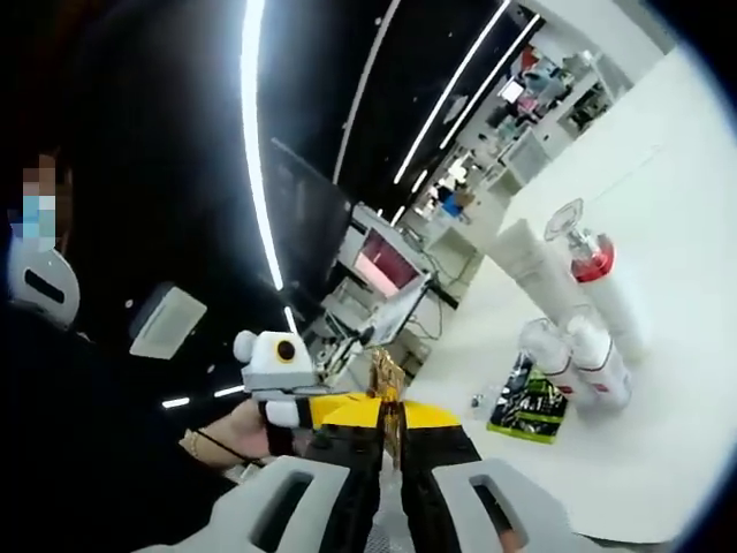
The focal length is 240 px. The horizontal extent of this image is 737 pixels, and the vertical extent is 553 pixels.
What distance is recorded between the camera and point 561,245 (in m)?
0.143

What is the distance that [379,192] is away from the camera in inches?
200.98

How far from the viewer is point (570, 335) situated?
0.127m

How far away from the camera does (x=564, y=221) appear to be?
0.438ft

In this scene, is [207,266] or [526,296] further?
[207,266]

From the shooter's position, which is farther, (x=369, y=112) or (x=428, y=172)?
(x=428, y=172)

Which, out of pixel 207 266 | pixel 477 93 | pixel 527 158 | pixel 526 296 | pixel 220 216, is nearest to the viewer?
pixel 526 296

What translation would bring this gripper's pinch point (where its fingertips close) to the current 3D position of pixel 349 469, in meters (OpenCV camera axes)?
(-0.021, -0.006, -0.075)

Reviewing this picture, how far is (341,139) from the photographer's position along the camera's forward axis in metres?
3.051

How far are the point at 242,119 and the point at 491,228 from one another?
2.793 meters

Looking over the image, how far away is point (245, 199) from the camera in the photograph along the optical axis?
94.68 inches

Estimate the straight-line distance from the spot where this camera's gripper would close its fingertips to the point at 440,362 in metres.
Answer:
0.474

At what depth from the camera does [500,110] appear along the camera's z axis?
3519 mm

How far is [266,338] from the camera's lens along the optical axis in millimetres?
232

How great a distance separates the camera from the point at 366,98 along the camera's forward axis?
2.606 metres

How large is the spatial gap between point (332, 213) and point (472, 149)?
4.998m

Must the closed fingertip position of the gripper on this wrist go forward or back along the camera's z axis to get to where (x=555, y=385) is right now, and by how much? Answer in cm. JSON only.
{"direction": "forward", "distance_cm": 3.4}

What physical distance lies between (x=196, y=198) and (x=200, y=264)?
0.965m

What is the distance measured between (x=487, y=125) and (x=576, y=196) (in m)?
4.991

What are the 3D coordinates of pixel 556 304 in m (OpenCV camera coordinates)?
(0.151, 0.014, 0.173)

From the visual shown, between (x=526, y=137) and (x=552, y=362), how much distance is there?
6.447ft

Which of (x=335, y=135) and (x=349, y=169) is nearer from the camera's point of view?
(x=335, y=135)

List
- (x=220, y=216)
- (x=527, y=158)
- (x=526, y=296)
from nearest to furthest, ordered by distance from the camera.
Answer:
(x=526, y=296), (x=527, y=158), (x=220, y=216)

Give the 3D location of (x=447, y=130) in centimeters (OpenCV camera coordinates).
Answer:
(138.8, -342.4, 435.9)

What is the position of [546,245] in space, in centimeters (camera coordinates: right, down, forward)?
(12.3, -3.2, 15.2)

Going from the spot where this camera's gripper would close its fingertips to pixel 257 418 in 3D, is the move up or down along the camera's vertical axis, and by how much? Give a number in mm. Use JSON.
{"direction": "down", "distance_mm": 81}

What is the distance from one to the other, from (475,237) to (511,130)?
2723 mm
